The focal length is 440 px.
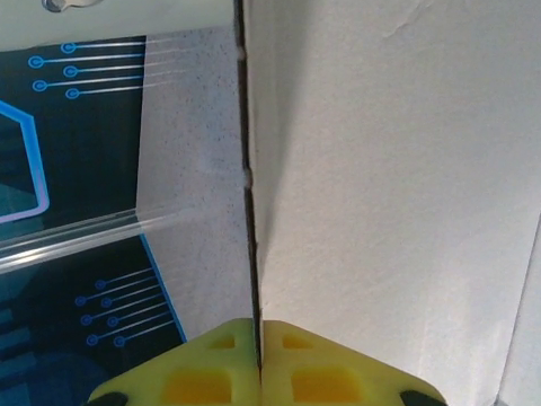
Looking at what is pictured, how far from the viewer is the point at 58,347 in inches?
27.62

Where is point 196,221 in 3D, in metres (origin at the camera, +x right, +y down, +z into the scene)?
(-0.088, 0.022, 0.522)

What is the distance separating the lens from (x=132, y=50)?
1.863ft

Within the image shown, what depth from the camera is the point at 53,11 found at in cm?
24.8

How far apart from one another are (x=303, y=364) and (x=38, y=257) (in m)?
0.803

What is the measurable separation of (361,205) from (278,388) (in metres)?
0.056

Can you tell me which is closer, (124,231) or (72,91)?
(72,91)

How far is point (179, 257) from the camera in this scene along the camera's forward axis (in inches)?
24.54

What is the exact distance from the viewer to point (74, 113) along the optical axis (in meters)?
0.607

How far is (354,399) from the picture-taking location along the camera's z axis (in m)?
0.072

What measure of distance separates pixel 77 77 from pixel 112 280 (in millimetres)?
383

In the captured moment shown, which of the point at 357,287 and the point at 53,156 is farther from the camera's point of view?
the point at 53,156

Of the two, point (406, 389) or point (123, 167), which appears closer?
point (406, 389)

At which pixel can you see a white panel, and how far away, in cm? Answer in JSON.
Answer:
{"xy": [413, 131], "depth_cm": 11.0}

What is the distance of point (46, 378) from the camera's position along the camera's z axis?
673 millimetres

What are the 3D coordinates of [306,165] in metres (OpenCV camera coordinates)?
(0.008, -0.008, 0.096)

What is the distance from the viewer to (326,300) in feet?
0.390

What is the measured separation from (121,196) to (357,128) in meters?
0.761
